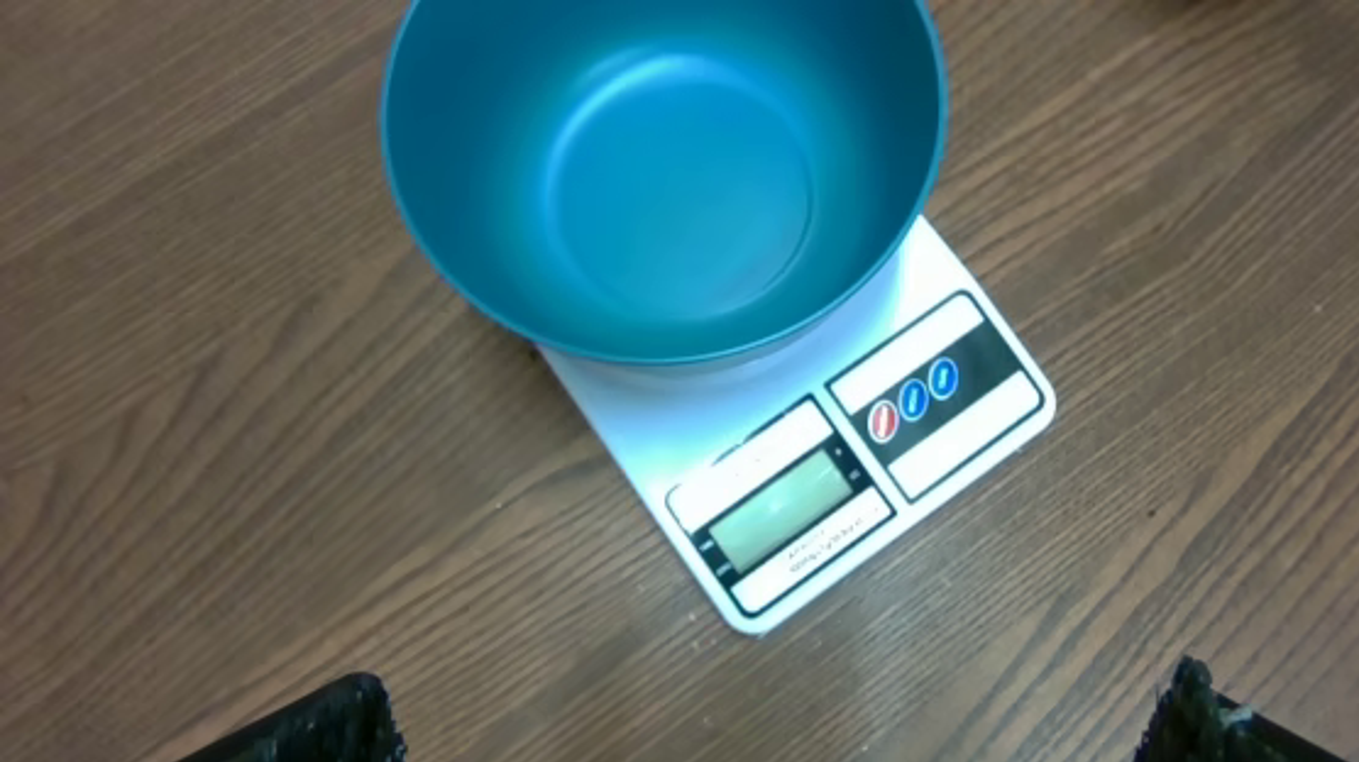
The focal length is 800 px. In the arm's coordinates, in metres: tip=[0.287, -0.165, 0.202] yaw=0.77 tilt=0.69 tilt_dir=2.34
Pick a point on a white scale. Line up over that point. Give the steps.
White scale: at (795, 450)
Where the gripper would land: (780, 659)
Gap right in the image ~ 0.004 m
Gap up in the image ~ 0.076 m
Image right, in the arm's axes = (cos(yaw), sin(yaw)) = (cos(0.77), sin(0.77)) = (0.718, 0.696)
Image up, in the arm's axes = (-sin(yaw), cos(yaw)) = (-0.696, 0.718)
Move = gap right * image right + gap up * image up = 0.004 * (0.718, 0.696) + 0.076 * (-0.696, 0.718) = (-0.050, 0.057) m
Target = tip + move = (0.287, -0.165) + (-0.050, 0.057) = (0.237, -0.108) m
Length of the move = sqrt((-0.050)**2 + 0.057**2) = 0.076 m
Lined up before moving (within 0.02 m)? 0.076 >= 0.02, so no
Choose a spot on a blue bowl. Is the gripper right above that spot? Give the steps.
Blue bowl: at (666, 155)
Where the gripper would land: (780, 659)
Gap right in the image ~ -0.046 m
Gap up in the image ~ 0.184 m
Image right, in the arm's axes = (cos(yaw), sin(yaw)) = (cos(0.77), sin(0.77)) = (0.718, 0.696)
Image up, in the arm's axes = (-sin(yaw), cos(yaw)) = (-0.696, 0.718)
Move = gap right * image right + gap up * image up = -0.046 * (0.718, 0.696) + 0.184 * (-0.696, 0.718) = (-0.161, 0.100) m
Target = tip + move = (0.287, -0.165) + (-0.161, 0.100) = (0.126, -0.065) m
Length of the move = sqrt((-0.161)**2 + 0.100**2) = 0.190 m
Lined up (within 0.02 m)? 0.190 >= 0.02, so no
